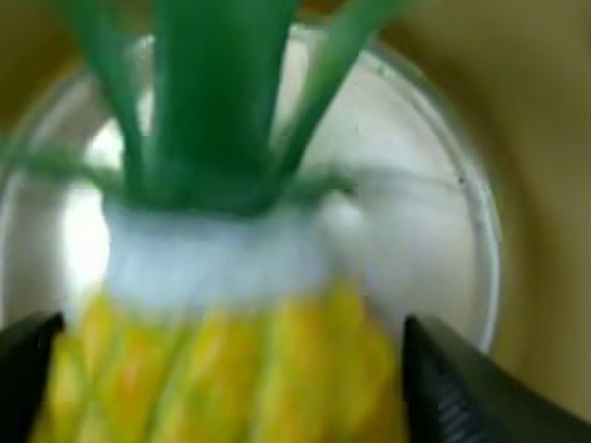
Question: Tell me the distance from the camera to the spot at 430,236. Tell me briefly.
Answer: Around 15.1 cm.

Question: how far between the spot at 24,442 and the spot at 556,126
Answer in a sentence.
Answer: The distance is about 10.6 cm.

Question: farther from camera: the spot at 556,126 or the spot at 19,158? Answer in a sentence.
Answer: I'd go with the spot at 19,158.

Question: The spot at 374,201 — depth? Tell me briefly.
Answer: 15.2 cm from the camera.

